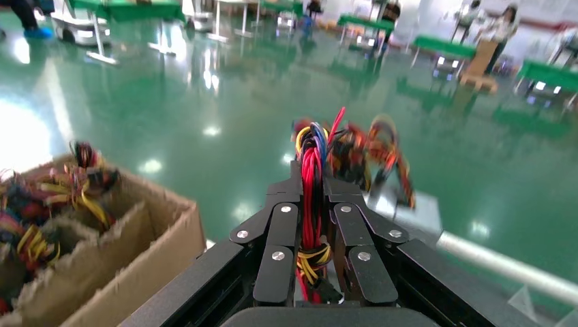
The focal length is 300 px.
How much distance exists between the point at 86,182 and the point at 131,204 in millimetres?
71

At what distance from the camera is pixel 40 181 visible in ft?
1.345

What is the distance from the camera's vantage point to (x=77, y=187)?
0.415 metres

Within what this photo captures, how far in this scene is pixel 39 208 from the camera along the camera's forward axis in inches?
15.70

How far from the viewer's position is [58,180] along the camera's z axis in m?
0.415

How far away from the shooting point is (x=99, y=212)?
432 millimetres

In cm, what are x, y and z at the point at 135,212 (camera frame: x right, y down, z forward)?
(-22.8, 6.6, 43.3)

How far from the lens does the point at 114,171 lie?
17.92 inches

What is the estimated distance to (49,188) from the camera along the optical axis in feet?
1.331

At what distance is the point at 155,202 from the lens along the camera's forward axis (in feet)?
1.467

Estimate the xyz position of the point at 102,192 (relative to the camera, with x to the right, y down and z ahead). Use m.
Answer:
(-0.283, 0.038, 0.443)

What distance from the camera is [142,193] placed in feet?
1.476

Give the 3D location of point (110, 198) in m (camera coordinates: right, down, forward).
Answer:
(-0.279, 0.049, 0.457)
